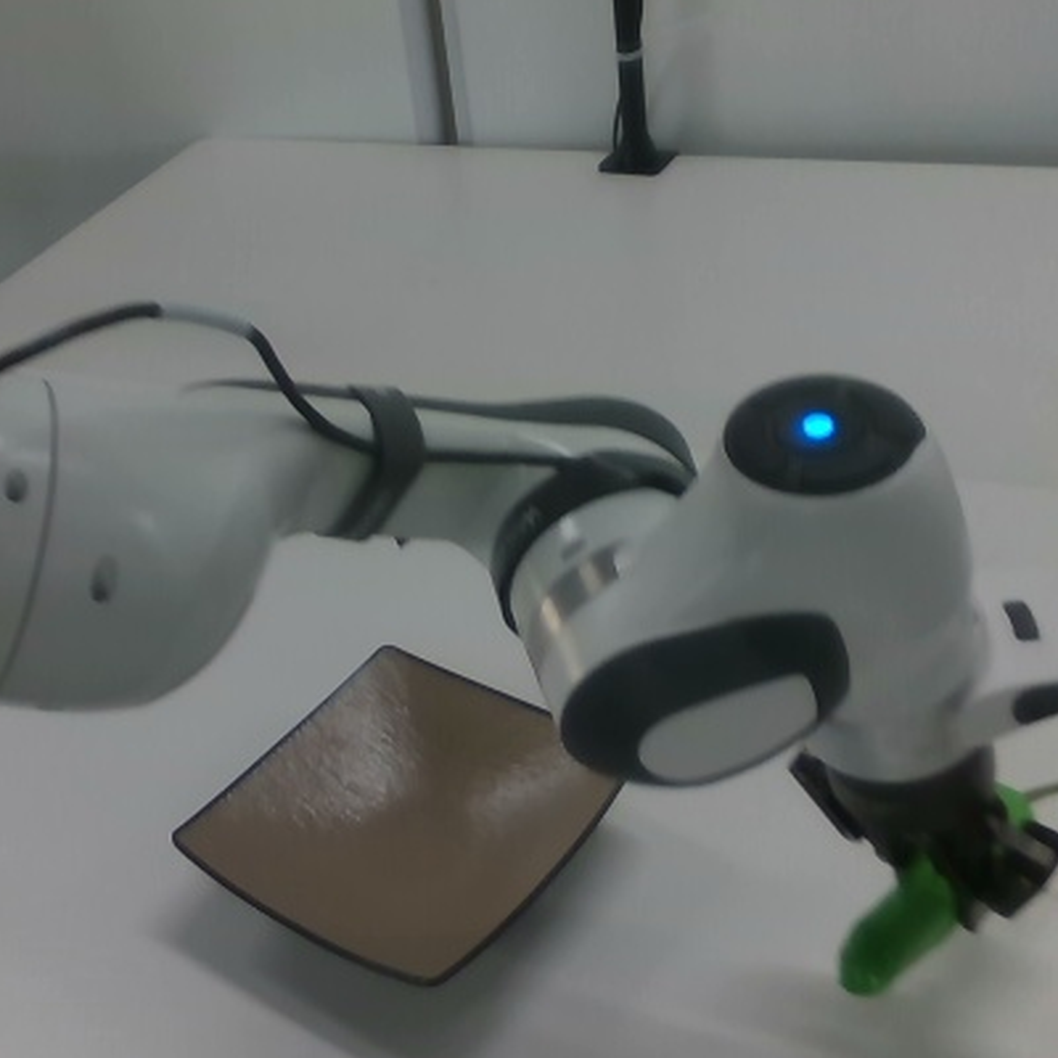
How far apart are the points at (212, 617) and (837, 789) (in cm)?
34.4
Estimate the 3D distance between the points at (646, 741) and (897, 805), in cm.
16.5
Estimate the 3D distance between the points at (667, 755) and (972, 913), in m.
0.285
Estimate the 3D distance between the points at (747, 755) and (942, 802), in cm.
13.8
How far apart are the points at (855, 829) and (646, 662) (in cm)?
27.9
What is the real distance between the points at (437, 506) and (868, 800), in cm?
23.4
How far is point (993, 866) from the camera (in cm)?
77.6
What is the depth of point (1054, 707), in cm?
66.1
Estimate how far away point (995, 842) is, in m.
0.727
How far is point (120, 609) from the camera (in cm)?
49.5
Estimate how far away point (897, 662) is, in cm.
62.1
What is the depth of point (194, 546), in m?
0.507
